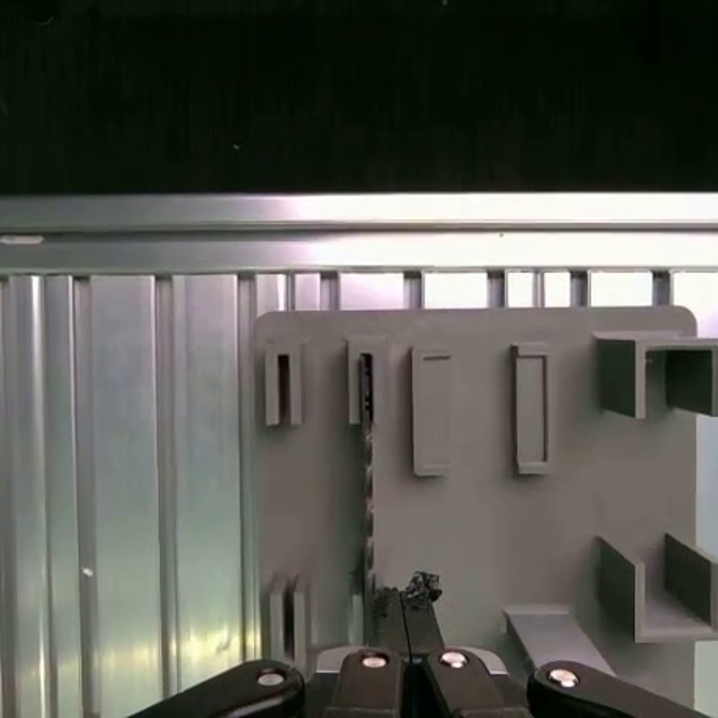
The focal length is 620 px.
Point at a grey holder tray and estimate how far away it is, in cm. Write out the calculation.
Position in the image: (535, 431)
Endpoints: (259, 504), (693, 504)
Apparent size = 693 − 259 = 434 px
True size ≈ 20.6 cm
Distance from the camera = focal length × true size ÷ apparent size = 620 × 20.6 ÷ 434 = 29.4 cm
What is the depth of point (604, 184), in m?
1.088
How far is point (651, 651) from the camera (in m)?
0.296
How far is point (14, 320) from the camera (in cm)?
29.5
